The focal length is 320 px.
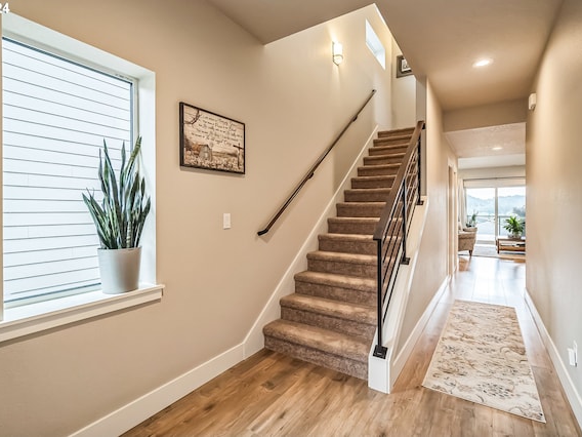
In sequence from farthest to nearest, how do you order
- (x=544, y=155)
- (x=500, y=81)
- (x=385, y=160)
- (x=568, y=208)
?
1. (x=385, y=160)
2. (x=500, y=81)
3. (x=544, y=155)
4. (x=568, y=208)

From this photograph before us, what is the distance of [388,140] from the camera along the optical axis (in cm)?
495

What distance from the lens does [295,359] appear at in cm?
248

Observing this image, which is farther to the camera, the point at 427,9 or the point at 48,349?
the point at 427,9

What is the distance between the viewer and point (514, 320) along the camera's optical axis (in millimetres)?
3432

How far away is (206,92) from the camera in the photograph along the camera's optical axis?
6.98 feet

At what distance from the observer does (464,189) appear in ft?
35.2

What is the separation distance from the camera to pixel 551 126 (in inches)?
98.9

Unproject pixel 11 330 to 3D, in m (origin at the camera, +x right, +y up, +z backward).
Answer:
(-1.12, -0.45, -1.28)

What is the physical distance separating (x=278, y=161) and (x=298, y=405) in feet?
6.13

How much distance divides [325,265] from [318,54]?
226 cm

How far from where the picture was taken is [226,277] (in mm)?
2328

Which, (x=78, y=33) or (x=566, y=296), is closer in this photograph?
(x=78, y=33)

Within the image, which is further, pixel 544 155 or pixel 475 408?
pixel 544 155

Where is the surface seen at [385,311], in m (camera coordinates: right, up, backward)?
(0.68, -0.67, -2.30)

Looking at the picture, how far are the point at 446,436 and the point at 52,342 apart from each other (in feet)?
6.47

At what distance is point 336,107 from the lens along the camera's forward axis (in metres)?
3.89

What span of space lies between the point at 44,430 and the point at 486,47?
391 cm

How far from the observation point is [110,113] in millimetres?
1773

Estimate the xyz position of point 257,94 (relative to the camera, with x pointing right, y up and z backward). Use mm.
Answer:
(-270, 1000, -2584)

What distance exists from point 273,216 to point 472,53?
2.33m

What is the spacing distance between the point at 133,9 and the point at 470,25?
2.35 metres

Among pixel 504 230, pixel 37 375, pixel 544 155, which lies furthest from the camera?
pixel 504 230
